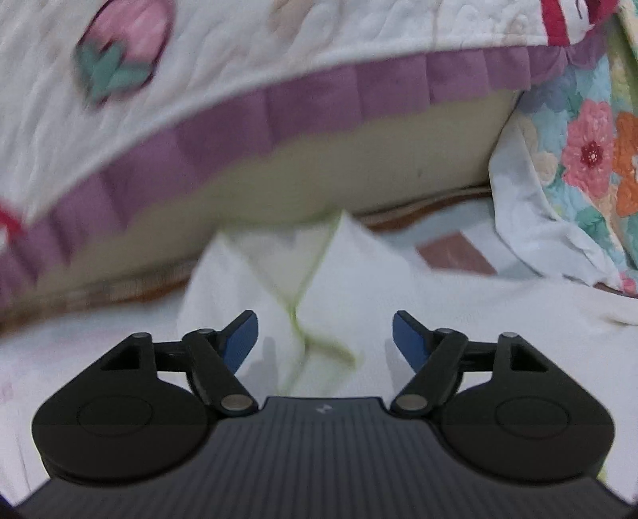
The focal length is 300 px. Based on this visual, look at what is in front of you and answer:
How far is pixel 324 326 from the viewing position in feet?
0.781

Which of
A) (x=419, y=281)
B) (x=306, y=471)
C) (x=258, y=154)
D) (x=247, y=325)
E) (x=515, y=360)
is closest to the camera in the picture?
(x=306, y=471)

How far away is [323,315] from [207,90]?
0.641ft

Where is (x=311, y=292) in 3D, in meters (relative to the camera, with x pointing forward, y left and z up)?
(0.257, 0.009, -0.033)

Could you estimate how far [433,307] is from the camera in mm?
260

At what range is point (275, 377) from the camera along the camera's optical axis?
0.208m

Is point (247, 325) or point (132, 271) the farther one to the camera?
point (132, 271)

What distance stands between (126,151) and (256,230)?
146mm

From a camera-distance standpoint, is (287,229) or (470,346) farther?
(287,229)

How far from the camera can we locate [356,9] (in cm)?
15.8

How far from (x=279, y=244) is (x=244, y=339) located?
6.55 inches

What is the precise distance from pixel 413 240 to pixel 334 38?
23.0cm

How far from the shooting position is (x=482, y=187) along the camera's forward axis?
38.9 cm

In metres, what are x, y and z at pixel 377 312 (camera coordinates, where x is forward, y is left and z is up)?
(0.252, -0.049, -0.051)

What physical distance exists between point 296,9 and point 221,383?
0.211m

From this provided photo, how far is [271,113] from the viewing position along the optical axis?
19.5 centimetres

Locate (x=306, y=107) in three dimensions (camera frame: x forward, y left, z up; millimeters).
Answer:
(202, 11, 111)

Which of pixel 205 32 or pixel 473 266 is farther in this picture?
pixel 473 266

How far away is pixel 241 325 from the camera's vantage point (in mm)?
121

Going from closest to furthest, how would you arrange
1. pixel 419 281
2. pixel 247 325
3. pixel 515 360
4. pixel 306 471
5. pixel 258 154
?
pixel 306 471, pixel 515 360, pixel 247 325, pixel 258 154, pixel 419 281

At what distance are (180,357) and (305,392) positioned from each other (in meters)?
0.138

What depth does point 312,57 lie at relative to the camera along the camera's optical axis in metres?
0.175

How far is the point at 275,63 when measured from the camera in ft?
0.557
